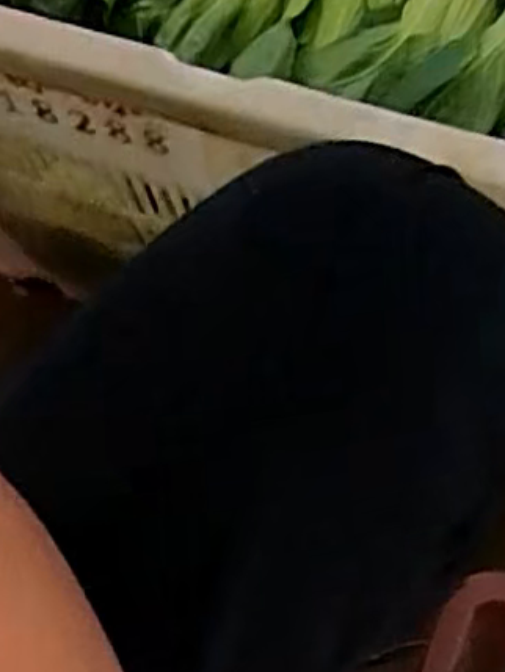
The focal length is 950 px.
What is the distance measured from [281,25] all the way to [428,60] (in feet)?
0.325

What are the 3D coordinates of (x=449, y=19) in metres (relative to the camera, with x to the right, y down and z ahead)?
(0.121, -0.190, 0.588)

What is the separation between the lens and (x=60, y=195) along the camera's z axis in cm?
59.7

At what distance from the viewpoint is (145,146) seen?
50.4 cm

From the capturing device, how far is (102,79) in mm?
434

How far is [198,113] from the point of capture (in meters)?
0.417

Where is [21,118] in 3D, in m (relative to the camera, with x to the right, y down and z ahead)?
(-0.119, -0.112, 0.533)

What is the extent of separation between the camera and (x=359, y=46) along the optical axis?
579 millimetres

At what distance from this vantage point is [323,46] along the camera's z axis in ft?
1.944

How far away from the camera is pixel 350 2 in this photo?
60.7 centimetres

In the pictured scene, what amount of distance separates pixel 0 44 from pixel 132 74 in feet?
0.208

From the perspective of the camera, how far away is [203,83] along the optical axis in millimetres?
412

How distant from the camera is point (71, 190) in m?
0.586

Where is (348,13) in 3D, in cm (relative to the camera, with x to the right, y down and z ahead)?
(6.2, -19.7, 60.7)
